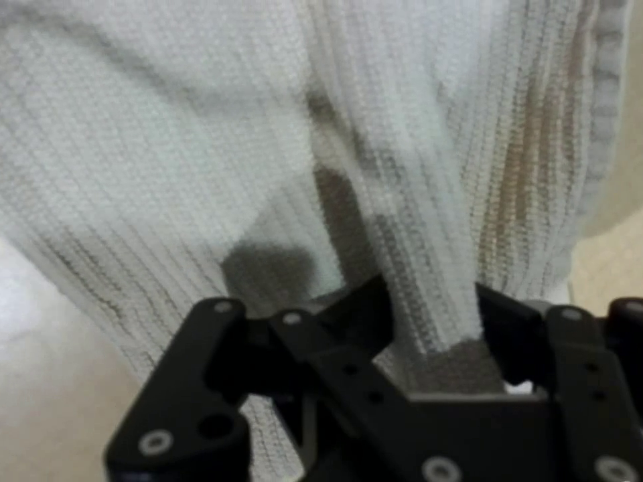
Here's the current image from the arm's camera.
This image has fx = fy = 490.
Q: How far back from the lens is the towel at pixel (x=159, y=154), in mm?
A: 147mm.
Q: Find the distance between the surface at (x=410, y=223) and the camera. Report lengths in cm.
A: 13.4cm.
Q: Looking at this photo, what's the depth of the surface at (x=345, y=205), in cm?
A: 15.9cm.
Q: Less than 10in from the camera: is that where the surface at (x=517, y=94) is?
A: Yep.
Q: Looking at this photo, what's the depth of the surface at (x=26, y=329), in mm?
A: 163mm.
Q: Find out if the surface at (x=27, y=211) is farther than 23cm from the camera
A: Nope.
